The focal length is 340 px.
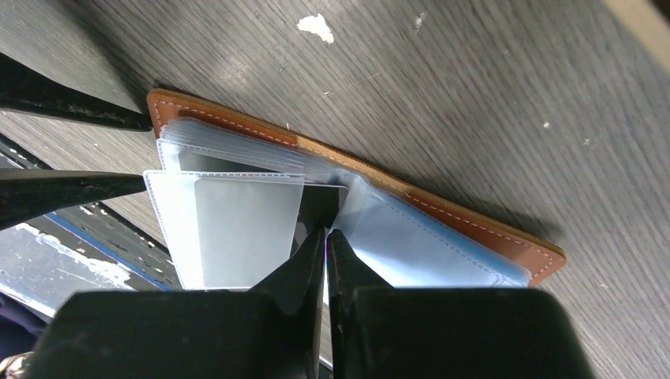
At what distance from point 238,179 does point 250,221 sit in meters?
0.022

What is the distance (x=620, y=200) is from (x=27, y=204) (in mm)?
172

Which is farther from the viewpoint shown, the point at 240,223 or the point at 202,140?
the point at 240,223

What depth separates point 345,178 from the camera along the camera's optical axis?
122 millimetres

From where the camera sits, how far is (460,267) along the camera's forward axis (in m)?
0.126

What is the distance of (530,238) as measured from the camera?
0.389 ft

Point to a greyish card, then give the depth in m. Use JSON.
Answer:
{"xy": [245, 226], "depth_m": 0.141}

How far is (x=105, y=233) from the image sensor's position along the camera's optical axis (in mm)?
245

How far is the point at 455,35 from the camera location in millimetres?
83

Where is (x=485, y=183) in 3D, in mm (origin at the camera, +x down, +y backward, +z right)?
(-3, -112, 51)

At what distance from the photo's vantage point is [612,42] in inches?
2.91

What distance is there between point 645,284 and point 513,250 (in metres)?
0.049

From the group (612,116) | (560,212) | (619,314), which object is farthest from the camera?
(619,314)

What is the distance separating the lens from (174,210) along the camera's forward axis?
136 mm

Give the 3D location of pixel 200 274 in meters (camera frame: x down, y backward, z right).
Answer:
(0.039, -0.166, -0.064)

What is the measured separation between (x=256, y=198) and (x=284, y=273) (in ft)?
0.148

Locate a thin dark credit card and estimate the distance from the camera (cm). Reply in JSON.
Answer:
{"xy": [320, 206], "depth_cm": 12.9}

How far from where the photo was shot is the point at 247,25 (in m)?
0.098

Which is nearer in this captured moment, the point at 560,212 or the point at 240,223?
the point at 560,212
